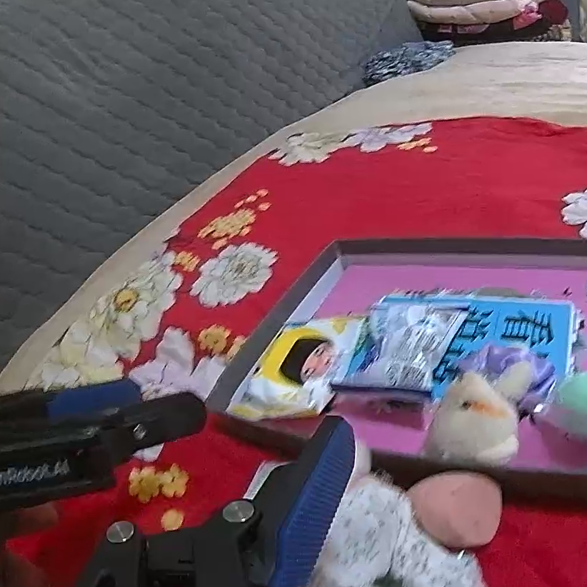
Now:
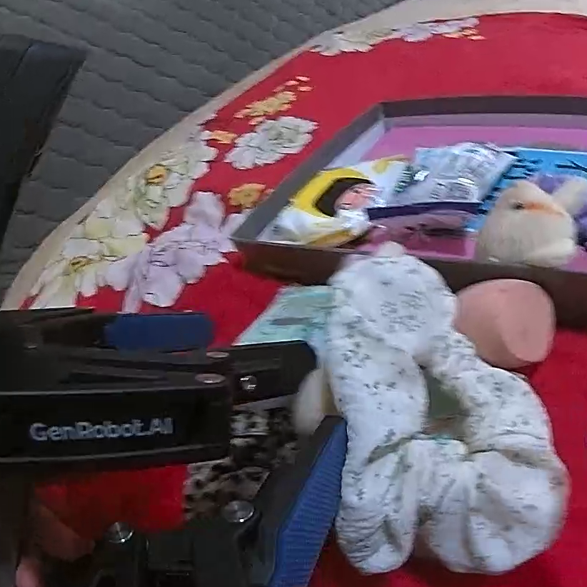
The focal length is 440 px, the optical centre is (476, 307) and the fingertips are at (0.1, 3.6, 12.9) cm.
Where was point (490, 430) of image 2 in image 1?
out of view
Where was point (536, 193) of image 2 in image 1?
[482, 390]
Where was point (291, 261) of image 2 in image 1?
[264, 434]
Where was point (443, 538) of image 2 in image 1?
out of view
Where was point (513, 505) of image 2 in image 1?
out of view
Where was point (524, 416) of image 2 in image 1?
out of view
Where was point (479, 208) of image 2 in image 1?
[432, 393]
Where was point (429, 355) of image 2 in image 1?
[387, 570]
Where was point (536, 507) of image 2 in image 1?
out of view
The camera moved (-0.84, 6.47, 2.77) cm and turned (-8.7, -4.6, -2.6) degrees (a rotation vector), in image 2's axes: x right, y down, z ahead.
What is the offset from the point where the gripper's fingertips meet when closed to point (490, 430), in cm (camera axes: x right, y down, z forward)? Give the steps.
Same point in image 1: out of view, so can't triangulate
Estimated depth ≈ 13.4 cm
Right of the camera ≈ 0.4 cm
Down from the camera ≈ 3.9 cm
Offset = (right, down, depth) - fingertips = (0.4, 3.9, 13.4) - (0.1, 3.6, 12.9) = (0.3, 0.3, 0.5) cm
Between the fingers? yes
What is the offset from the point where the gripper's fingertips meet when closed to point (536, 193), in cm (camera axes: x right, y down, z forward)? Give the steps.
Same point in image 1: (482, 390)
Lens distortion: small
Without the rotation = (482, 390) rotated by (8.7, 4.6, 2.6) degrees = (515, 323)
Parallax in y = 323 - 193 = 130 px
Pixels from centre = 323 - 307 = 16 px
Depth = (focal length · move down - pixels from centre · move ahead) / parallax = (440 · 6.47 - 16 · 2.77) / 130 = (2846.8 - 44.32) / 130 = 2802.48 / 130 = 21.6 cm
Right of the camera ≈ 3.0 cm
Down from the camera ≈ -5.8 cm
Offset = (right, down, depth) - fingertips = (3.0, -5.8, 21.6) - (0.1, 3.6, 12.9) = (2.9, -9.4, 8.7) cm
Between the fingers? no
